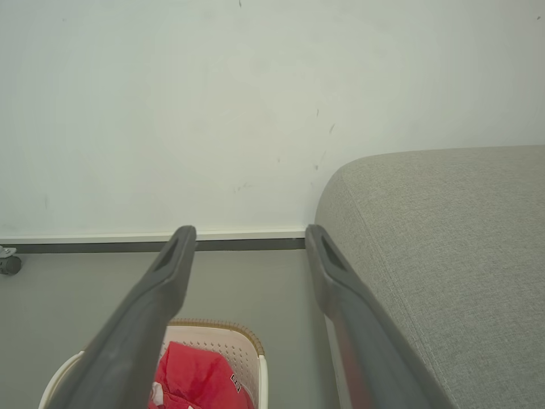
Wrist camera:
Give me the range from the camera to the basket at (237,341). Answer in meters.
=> 0.444 meters from the camera.
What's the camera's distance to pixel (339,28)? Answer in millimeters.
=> The camera is 549 millimeters from pixel (339,28).
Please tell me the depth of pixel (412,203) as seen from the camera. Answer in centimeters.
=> Approximately 35.9 centimeters.
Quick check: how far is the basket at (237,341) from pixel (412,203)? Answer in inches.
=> 13.5 inches or so.
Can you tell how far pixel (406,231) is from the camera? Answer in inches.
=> Approximately 12.7 inches.
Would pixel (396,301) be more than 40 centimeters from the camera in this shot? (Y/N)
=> N
